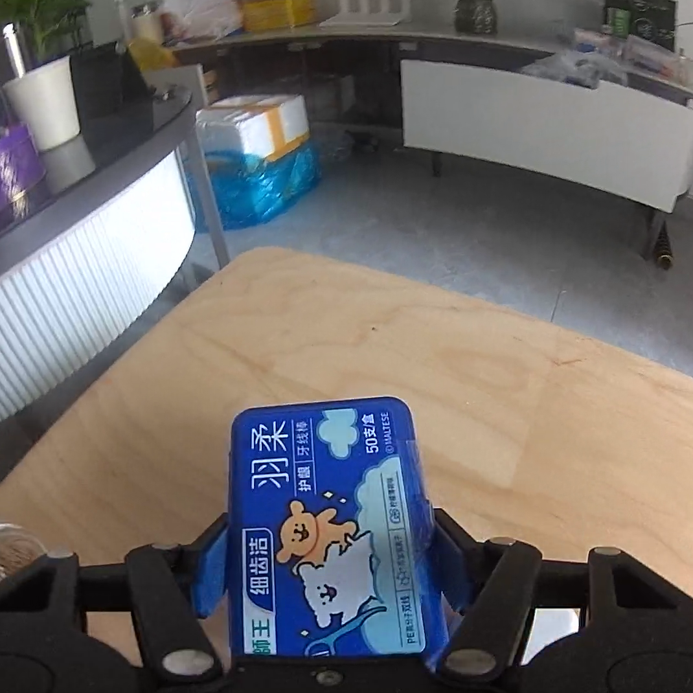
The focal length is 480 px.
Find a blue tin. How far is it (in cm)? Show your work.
Pixel: (331, 521)
Edge pixels: (229, 537), (433, 527)
Apparent size = sqrt((433 - 229)**2 + (537 - 527)**2) = 204 px
Actual size ~ 5.0 cm
Depth = focal length * actual size / apparent size = 480 * 5.0 / 204 = 11.8 cm
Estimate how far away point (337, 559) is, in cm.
11.0
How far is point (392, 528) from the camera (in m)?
0.113
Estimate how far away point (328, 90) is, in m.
1.092
